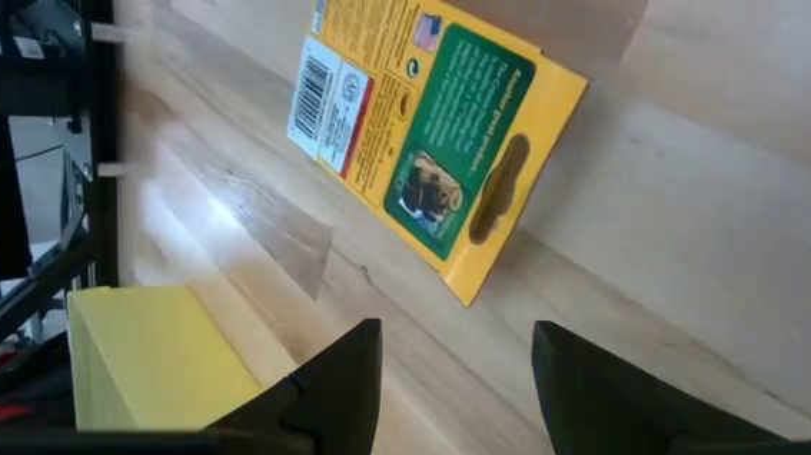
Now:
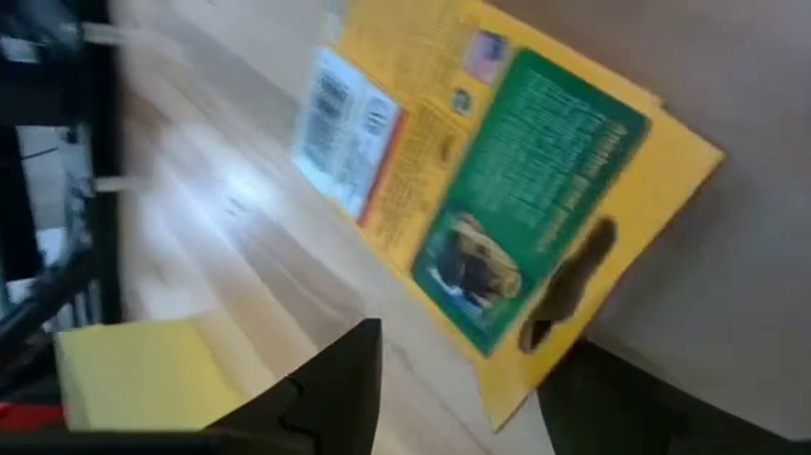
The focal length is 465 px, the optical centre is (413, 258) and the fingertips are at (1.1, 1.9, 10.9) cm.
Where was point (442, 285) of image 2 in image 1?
[407, 211]
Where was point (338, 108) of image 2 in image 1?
[321, 85]
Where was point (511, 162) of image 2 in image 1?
[449, 107]
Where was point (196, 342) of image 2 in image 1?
[193, 303]
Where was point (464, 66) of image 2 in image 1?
[413, 41]
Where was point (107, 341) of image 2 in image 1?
[114, 301]
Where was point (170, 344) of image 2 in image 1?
[170, 306]
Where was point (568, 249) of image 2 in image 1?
[492, 164]
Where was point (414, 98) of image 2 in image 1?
[379, 69]
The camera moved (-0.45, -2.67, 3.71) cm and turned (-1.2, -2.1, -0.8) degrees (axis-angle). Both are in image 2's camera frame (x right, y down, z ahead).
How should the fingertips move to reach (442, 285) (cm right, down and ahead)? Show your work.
Same point in image 1: (407, 211)
Lens distortion: small
Without the rotation = (407, 211) rotated by (1.2, 2.1, 0.8) degrees = (425, 201)
Disparity in y = 201 - 285 = -84 px
Pixels from centre = 201 - 258 = -57 px
Depth = (focal length × move down - pixels from centre × move ahead) / disparity = (465 × (-2.67) - (-57) × 3.71) / (-84) = (-1241.55 - (-211.47)) / (-84) = -1030.08 / (-84) = 12.3 cm
Right of the camera = (x - centre x) × depth / focal length = (442 - 413) × 12.3 / 465 = 0.8 cm
Down from the camera = (y - centre y) × depth / focal length = (285 - 258) × 12.3 / 465 = 0.7 cm
From the fingertips = (right, down, depth) - fingertips = (0.8, 0.7, 12.3) - (1.1, 1.9, 10.9) = (-0.3, -1.2, 1.4) cm
Between the fingers? no
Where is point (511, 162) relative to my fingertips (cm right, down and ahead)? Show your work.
Same point in image 1: (449, 107)
Lens distortion: small
Without the rotation = (449, 107) rotated by (1.2, 2.1, 0.8) degrees = (469, 96)
Disparity in y = 96 - 162 = -66 px
Pixels from centre = 96 - 258 = -162 px
Depth = (focal length × move down - pixels from centre × move ahead) / disparity = (465 × (-2.67) - (-162) × 3.71) / (-66) = (-1241.55 - (-601.02)) / (-66) = -640.53 / (-66) = 9.7 cm
Right of the camera = (x - centre x) × depth / focal length = (511 - 413) × 9.7 / 465 = 2.0 cm
Down from the camera = (y - centre y) × depth / focal length = (162 - 258) × 9.7 / 465 = -2.0 cm
From the fingertips = (right, down, depth) - fingertips = (2.0, -2.0, 9.7) - (1.1, 1.9, 10.9) = (0.9, -3.9, -1.2) cm
Between the fingers? no
